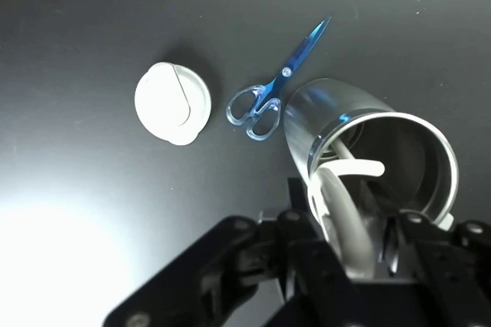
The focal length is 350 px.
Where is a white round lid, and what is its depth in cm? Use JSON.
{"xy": [172, 94], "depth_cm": 40.2}
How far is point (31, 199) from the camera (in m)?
0.456
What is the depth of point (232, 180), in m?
0.448
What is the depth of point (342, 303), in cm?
7.6
